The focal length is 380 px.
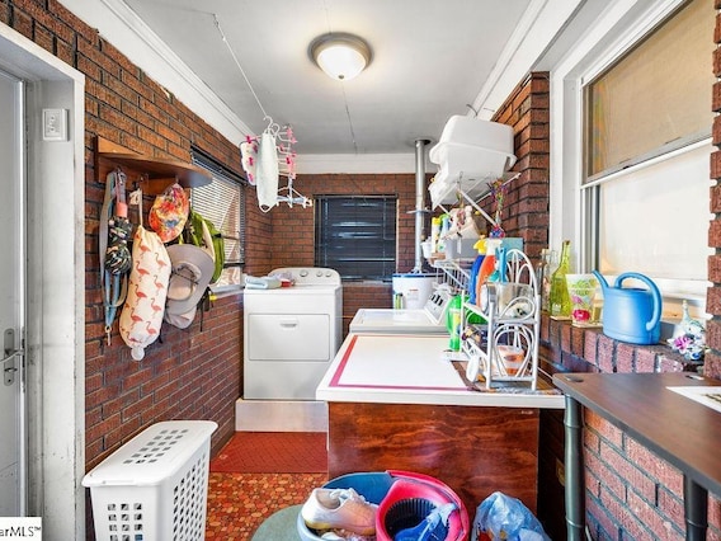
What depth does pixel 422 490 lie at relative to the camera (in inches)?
46.8

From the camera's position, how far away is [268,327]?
311cm

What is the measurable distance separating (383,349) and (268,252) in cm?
226

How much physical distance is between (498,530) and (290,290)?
235 centimetres

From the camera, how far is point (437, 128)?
309cm

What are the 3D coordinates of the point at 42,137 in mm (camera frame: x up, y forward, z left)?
(494, 1457, 1181)

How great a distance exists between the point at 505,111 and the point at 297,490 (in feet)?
8.22

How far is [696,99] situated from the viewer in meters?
1.09

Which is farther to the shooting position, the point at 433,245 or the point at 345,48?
the point at 433,245

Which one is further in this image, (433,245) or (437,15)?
(433,245)

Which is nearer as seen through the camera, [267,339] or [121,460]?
[121,460]

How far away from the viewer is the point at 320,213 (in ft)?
12.9

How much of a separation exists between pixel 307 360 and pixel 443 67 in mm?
2272

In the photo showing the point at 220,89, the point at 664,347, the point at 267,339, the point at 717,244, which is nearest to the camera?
the point at 717,244

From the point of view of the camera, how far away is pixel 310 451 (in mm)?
2731

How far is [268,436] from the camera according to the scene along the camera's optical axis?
300 centimetres

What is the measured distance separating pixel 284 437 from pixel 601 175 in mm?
2716

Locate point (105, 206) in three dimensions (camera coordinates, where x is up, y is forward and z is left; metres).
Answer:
(0.27, 1.61, 1.05)

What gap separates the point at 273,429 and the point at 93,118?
245 cm

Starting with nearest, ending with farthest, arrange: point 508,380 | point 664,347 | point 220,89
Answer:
point 664,347, point 508,380, point 220,89

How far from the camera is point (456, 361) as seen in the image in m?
1.72

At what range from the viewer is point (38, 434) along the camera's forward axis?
1485mm

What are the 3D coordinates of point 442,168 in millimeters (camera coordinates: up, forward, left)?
(557, 2049, -449)
